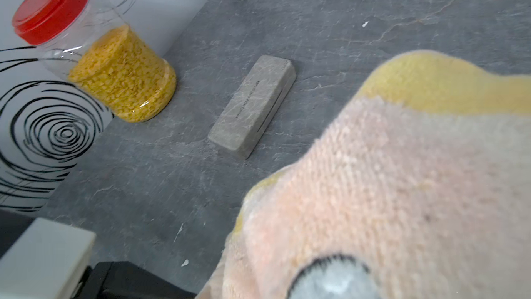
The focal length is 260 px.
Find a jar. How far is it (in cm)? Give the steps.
Position in the image: (94, 51)
Edges: (67, 80), (126, 23)
Size in the image = sqrt((126 - 67)**2 + (80 - 23)**2) = 82 px
Actual size ~ 12.7 cm
Depth = focal length * actual size / size in the image = 260 * 12.7 / 82 = 40.3 cm
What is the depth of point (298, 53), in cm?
45.4
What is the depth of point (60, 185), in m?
0.504
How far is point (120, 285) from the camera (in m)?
0.159
